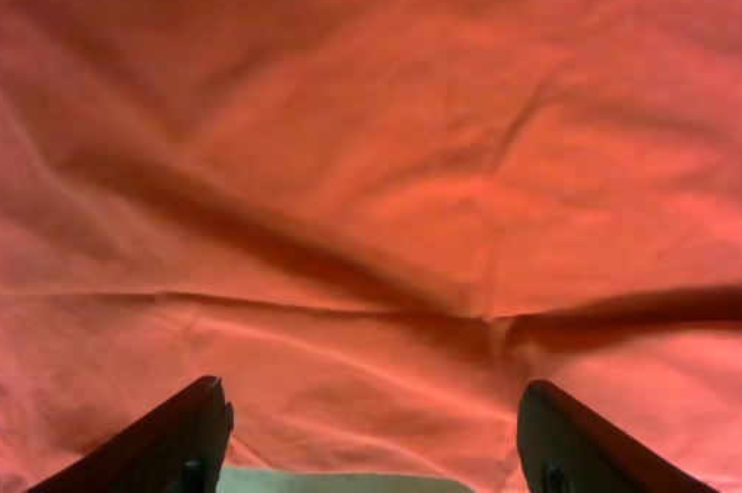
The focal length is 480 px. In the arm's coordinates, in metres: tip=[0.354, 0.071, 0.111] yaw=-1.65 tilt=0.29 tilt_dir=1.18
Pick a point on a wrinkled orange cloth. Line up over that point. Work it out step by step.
Wrinkled orange cloth: pixel (270, 171)
Going straight down, the gripper lands at: (449, 221)
Gap right in the picture ≈ -0.083 m
Gap up in the picture ≈ 0.017 m
Picture right, in the arm's axes = (cos(yaw), sin(yaw)) = (cos(-1.65), sin(-1.65)) = (-0.079, -0.997)
Picture up, in the arm's axes = (-sin(yaw), cos(yaw)) = (0.997, -0.079)
Move = gap right × picture right + gap up × picture up = -0.083 × (-0.079, -0.997) + 0.017 × (0.997, -0.079) = (0.024, 0.081) m
Target = tip + move = (0.354, 0.071) + (0.024, 0.081) = (0.378, 0.152) m
Distance to move = √(0.024² + 0.081²) = 0.084 m
Lined up to begin with (within 0.02 m)? 0.084 ≥ 0.02, so no
